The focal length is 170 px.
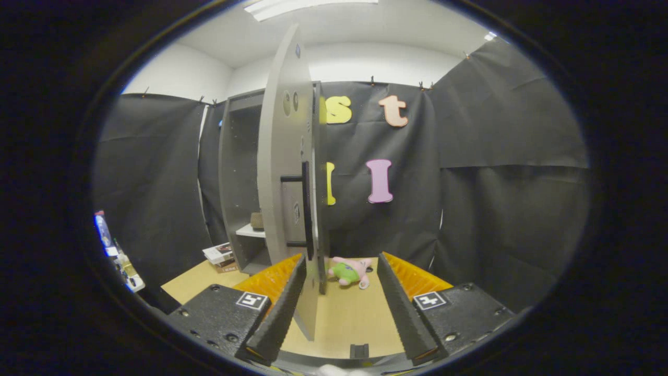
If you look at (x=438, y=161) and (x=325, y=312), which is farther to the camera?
(x=438, y=161)

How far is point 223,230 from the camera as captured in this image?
100.6 cm

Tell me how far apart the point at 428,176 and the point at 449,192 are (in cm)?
20.4

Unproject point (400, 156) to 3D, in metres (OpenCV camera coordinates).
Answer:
(0.394, -0.253, 1.016)

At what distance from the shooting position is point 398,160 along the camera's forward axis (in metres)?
1.02

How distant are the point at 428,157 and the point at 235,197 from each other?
44.49 inches

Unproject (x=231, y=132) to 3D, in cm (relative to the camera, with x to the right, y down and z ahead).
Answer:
(-39.9, -24.7, 49.8)

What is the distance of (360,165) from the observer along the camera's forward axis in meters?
1.05

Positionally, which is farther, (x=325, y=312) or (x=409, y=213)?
(x=409, y=213)

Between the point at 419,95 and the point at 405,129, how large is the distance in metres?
0.40

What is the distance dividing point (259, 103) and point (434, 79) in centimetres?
142.9

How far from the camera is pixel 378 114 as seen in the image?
3.337 feet

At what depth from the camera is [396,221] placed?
105.6 centimetres

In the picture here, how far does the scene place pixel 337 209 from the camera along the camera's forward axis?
1.07 m

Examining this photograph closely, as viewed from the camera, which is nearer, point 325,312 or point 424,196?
point 325,312

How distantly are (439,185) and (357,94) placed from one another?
92.9cm

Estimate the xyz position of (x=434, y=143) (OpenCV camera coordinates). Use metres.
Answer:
(0.669, -0.379, 0.996)

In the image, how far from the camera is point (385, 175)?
40.89 inches

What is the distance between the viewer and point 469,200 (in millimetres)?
778

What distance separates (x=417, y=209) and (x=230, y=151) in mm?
1109

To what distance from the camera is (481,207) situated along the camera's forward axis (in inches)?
26.31
